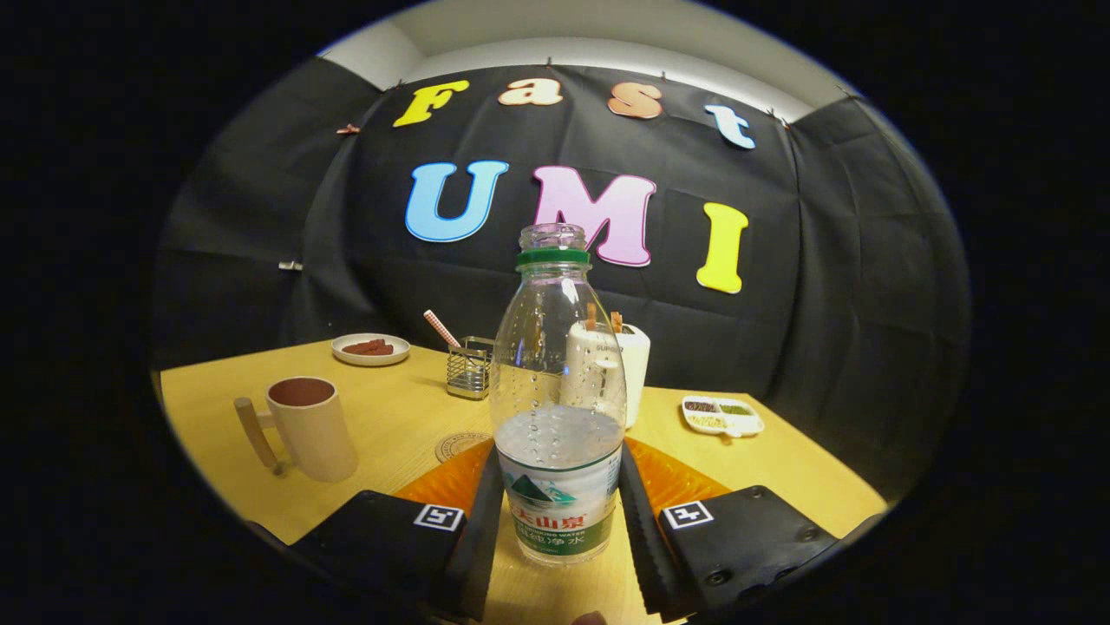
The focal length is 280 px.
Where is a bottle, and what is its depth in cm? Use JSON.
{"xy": [557, 367], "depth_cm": 10.4}
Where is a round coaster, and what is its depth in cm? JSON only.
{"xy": [460, 441], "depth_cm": 27.6}
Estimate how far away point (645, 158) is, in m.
0.654
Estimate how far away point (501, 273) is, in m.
0.697
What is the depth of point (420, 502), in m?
0.075
